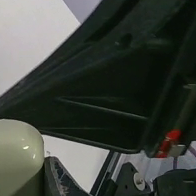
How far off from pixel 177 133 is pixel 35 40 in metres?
0.431

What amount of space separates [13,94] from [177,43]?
8.2 centimetres

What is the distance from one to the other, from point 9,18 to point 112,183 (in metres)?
0.290

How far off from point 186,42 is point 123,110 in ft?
0.153

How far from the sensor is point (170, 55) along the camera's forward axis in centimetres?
18.8

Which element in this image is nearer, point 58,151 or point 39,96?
point 39,96

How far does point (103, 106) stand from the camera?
204 mm

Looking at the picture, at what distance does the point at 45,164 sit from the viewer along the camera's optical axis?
0.130 m

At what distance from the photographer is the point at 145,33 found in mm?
177

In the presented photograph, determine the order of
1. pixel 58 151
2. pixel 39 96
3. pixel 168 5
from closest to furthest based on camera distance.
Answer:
1. pixel 168 5
2. pixel 39 96
3. pixel 58 151

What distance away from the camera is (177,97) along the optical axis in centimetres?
19.4

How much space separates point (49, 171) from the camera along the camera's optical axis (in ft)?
0.390

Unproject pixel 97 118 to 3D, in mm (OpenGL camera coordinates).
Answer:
(-1, -11, -208)

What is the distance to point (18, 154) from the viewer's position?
13.0cm

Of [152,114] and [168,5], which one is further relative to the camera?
[152,114]

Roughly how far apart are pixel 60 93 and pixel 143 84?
0.041 metres

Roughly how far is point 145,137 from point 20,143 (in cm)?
9.4

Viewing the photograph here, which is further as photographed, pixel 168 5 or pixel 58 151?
pixel 58 151

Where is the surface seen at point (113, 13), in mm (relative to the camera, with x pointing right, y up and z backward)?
(7, 40, -197)

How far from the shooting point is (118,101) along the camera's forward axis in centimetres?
20.4

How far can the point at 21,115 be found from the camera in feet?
0.653

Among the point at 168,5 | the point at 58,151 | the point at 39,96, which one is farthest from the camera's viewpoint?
the point at 58,151

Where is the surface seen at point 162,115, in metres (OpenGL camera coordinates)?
(0.031, -0.009, -0.203)
